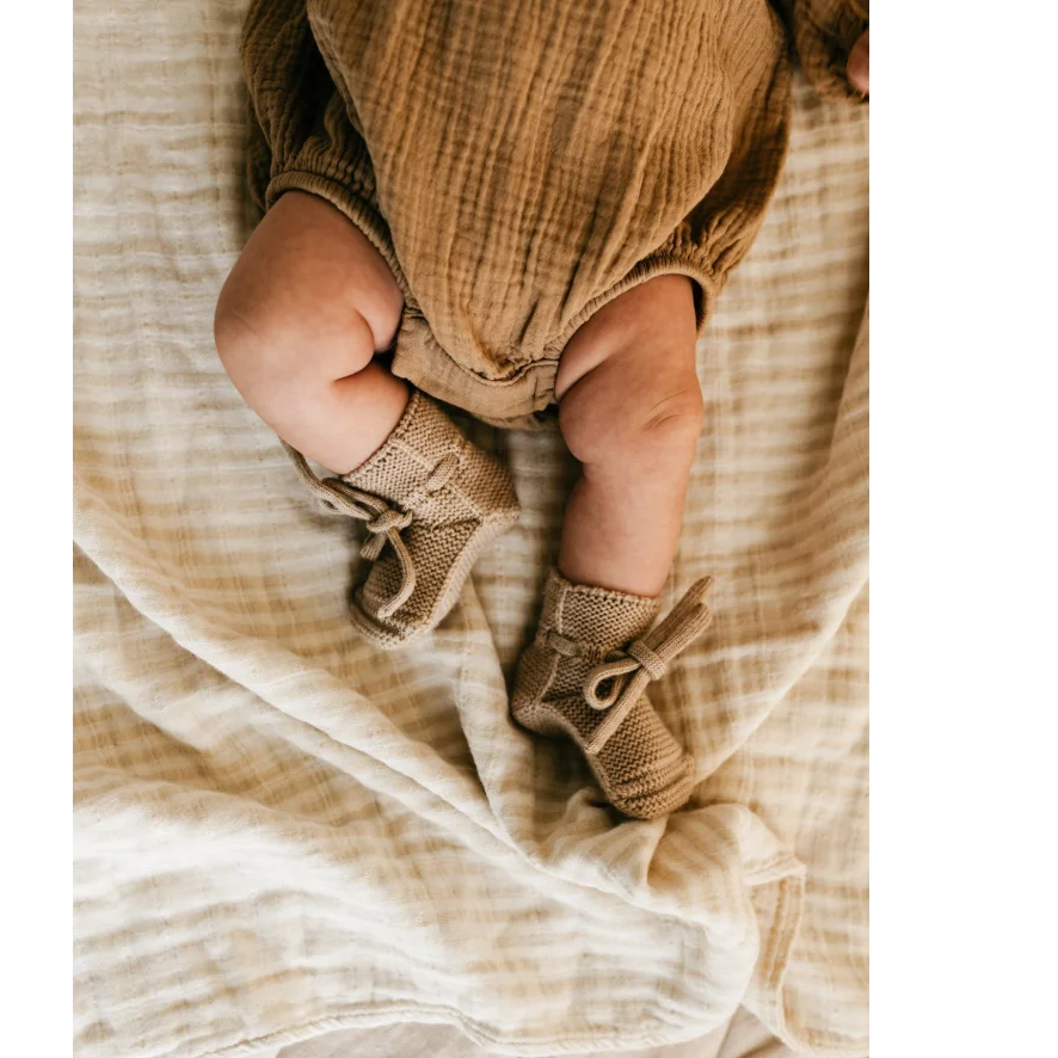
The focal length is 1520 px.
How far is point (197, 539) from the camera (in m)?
0.646
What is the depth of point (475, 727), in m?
0.641
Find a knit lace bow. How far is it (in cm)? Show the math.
Pixel: (377, 517)
Opposite edges: (285, 443), (416, 586)
Size in the image = √((416 − 285)² + (586 − 443)²) = 194 px
Actual size ≈ 8.0 cm
Distance from the camera = focal length × actual size ÷ size in the image = 1520 × 8.0 ÷ 194 = 62.7 cm
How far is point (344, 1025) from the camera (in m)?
0.639
